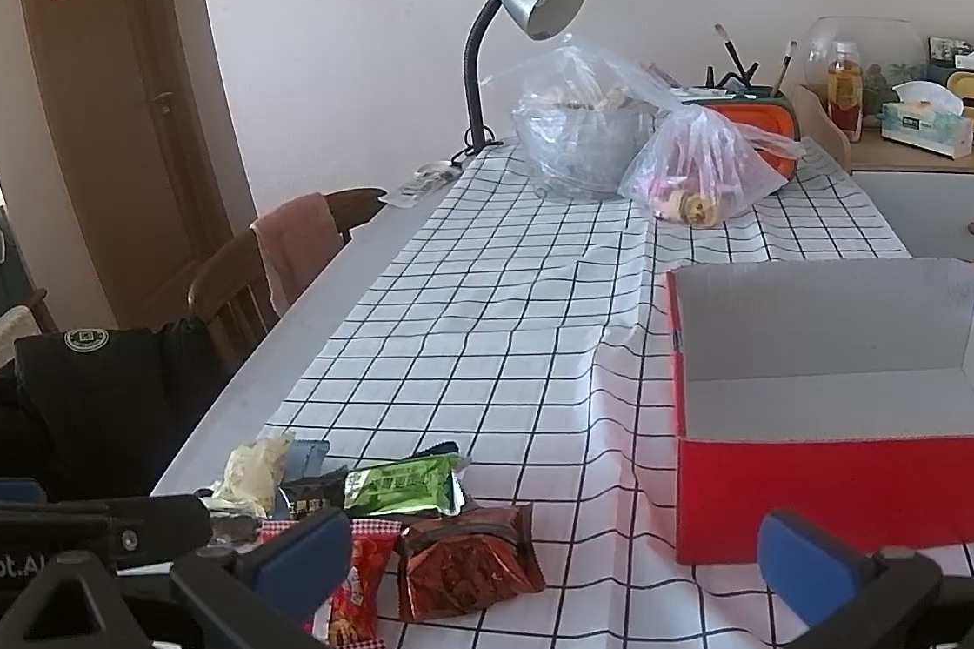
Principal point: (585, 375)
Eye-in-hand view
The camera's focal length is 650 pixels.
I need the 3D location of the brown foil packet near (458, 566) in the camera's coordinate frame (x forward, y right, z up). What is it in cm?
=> (36.8, -6.1, -12.1)
